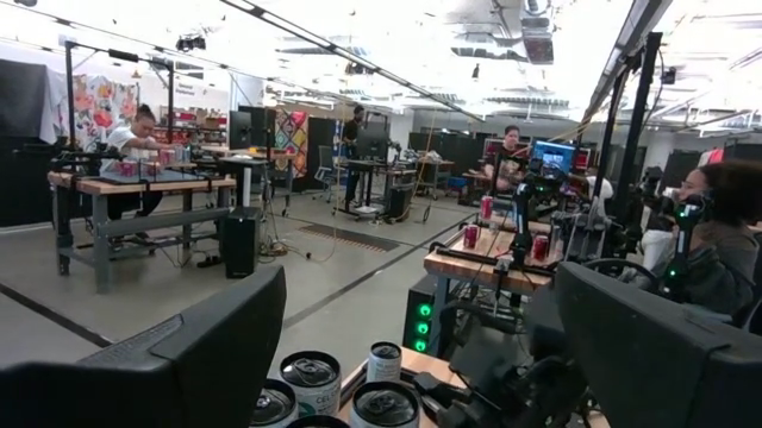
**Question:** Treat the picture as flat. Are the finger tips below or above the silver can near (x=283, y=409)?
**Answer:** In the picture, the finger tips are above the silver can near (x=283, y=409).

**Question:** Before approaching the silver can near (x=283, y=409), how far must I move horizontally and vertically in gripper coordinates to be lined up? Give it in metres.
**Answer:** Move 0.086 meters left and 0.180 meters down.

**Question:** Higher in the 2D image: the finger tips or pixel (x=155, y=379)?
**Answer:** In the 2D image, the finger tips appear higher than pixel (x=155, y=379).

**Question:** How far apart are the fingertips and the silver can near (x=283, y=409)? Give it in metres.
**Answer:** My estimate: 0.236 meters.

